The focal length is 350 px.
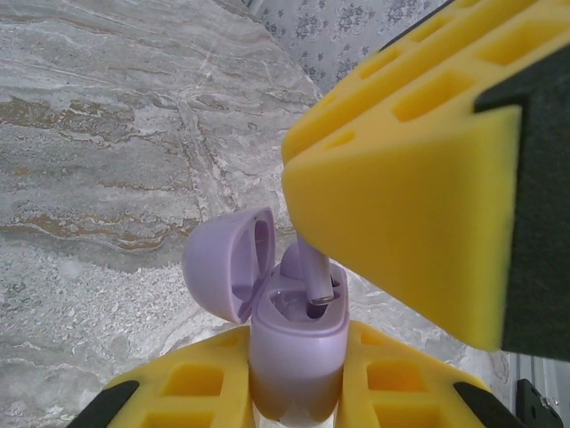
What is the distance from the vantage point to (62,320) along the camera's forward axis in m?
0.191

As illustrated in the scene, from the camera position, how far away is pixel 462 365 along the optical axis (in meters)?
0.388

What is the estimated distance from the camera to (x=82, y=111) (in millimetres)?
278

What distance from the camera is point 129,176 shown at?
10.64 inches

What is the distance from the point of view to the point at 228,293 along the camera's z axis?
7.0cm

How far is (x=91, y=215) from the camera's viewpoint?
234 mm

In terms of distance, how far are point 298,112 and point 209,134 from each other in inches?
7.27

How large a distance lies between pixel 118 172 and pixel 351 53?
494 millimetres

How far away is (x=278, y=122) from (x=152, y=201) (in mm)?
230

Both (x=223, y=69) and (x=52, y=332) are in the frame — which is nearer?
(x=52, y=332)

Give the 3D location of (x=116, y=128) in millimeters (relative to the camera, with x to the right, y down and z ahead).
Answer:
(-139, -71, 289)

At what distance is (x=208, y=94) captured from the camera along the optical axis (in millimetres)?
395

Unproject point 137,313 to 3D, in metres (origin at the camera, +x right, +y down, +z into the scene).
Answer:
(-0.091, 0.062, 0.216)

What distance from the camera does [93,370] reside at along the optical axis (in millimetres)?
186

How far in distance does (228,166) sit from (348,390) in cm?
30.2

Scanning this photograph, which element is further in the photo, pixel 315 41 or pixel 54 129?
pixel 315 41

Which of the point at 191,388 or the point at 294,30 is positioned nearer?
the point at 191,388
